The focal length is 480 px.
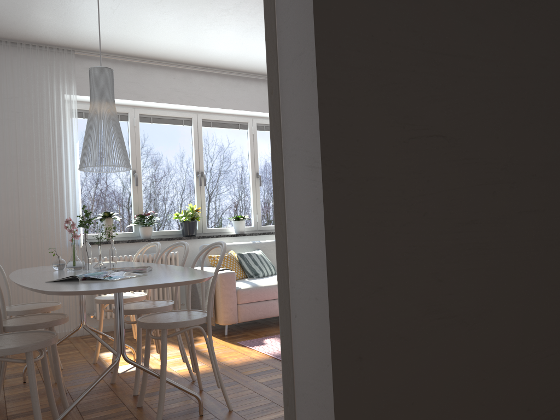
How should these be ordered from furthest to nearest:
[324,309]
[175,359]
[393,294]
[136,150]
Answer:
[136,150] → [175,359] → [393,294] → [324,309]

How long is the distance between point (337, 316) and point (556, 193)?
23.8 inches

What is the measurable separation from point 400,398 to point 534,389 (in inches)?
13.9

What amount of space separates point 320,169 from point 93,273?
2026 millimetres

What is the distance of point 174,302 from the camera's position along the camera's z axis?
10.5 ft

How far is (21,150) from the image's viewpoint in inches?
182

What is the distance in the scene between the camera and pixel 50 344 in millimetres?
2269

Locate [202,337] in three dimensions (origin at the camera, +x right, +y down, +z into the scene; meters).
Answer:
(-0.72, 1.11, 4.53)

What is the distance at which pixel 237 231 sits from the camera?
592cm

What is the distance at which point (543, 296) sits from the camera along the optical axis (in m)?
0.96

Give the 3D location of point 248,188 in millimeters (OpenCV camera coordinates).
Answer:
(-412, -380, 6241)

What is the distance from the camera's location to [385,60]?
763 mm

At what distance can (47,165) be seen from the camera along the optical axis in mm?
4731

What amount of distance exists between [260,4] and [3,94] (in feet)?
8.40

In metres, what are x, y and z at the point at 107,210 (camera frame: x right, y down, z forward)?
(-1.90, -0.08, 5.33)

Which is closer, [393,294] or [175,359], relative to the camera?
[393,294]

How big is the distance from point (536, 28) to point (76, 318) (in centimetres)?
479

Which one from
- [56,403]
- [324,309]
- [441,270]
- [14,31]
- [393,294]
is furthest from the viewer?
[14,31]

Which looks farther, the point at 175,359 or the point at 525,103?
the point at 175,359

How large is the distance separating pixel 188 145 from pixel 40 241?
2.02m

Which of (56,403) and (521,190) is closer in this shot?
(521,190)

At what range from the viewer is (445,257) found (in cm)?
81

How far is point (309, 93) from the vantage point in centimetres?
71
